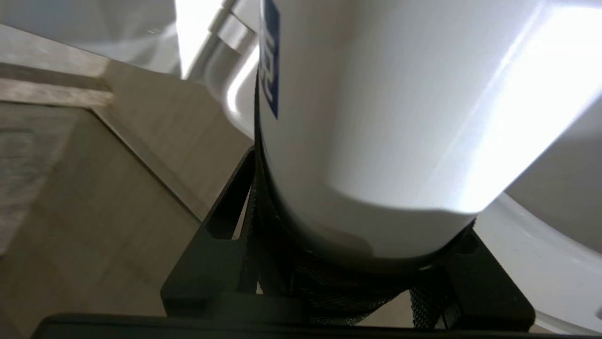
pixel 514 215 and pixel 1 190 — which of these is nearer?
pixel 514 215

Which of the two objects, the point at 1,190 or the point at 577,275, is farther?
the point at 1,190

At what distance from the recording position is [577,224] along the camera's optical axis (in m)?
0.231

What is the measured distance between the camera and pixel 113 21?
0.546 feet

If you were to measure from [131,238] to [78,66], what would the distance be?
38.9 cm

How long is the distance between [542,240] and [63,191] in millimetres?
909

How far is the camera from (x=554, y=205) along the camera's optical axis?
231mm

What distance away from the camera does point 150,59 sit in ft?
0.666

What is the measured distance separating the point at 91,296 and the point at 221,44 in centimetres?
84.5

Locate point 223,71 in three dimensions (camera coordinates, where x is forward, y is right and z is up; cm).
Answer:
(23.0, -6.0, 7.5)

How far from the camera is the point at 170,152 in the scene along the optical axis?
64.0 centimetres

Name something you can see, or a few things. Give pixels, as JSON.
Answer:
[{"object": "cleaner bottle", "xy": [376, 118]}]

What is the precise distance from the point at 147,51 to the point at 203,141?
1.422 ft

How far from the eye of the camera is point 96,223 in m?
0.720

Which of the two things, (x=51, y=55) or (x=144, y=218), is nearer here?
(x=51, y=55)

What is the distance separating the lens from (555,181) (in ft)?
0.755

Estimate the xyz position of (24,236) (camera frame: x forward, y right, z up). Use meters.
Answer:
(0.791, -0.739, -0.174)

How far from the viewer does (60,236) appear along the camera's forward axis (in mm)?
760
